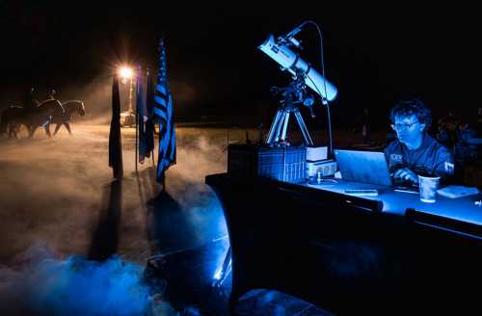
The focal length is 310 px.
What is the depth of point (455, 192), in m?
2.104
